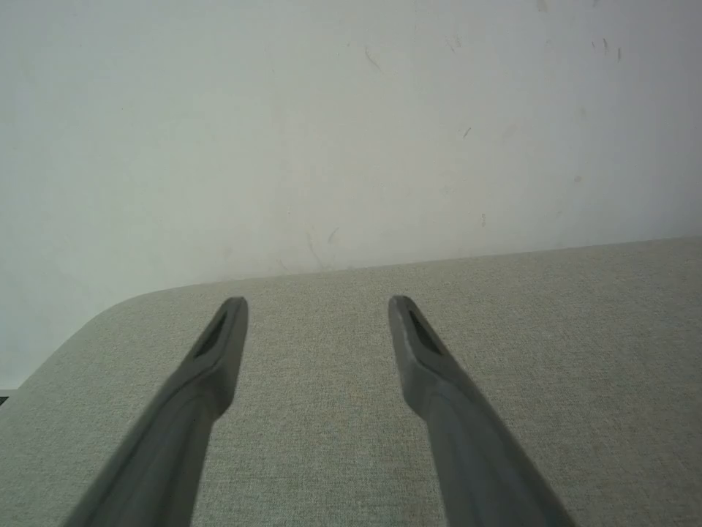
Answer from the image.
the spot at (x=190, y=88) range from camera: 44.6 cm
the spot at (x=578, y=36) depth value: 42.1 cm
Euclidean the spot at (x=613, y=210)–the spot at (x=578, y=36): 26.4 cm
